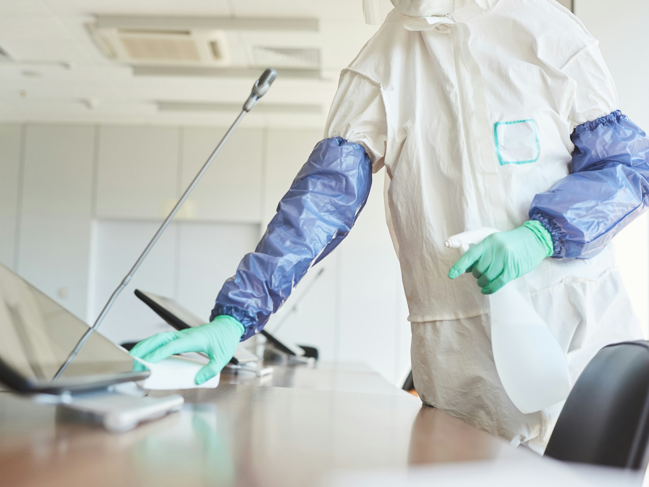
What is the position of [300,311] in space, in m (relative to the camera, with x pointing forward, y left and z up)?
(5.25, 0.24, -0.66)

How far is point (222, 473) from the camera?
0.45 m

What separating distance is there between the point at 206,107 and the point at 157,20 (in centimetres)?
152

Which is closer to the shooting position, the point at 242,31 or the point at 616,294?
the point at 616,294

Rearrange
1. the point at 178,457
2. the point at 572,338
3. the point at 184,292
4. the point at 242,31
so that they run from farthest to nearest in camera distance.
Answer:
the point at 184,292, the point at 242,31, the point at 572,338, the point at 178,457

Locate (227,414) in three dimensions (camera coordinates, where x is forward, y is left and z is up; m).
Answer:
(0.73, 0.13, -0.23)

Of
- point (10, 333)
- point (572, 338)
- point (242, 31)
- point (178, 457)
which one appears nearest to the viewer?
point (178, 457)

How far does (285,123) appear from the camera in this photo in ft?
17.3

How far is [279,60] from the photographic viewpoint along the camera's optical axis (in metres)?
3.88

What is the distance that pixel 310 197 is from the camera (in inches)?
42.9

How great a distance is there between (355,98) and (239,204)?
4.31 metres

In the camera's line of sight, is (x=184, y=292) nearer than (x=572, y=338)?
No

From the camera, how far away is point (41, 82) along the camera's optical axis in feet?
14.0

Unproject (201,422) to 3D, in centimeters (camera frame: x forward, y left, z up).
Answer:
(65, 15, -22)

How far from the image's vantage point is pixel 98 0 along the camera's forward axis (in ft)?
10.0

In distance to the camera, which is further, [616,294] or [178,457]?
[616,294]

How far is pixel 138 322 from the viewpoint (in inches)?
211

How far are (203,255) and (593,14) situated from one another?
4.30 meters

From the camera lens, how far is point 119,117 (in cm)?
519

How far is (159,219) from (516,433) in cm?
497

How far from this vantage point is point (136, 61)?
3734 millimetres

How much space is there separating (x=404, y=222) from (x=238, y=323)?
15.3 inches

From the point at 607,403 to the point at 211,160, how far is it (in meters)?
0.82
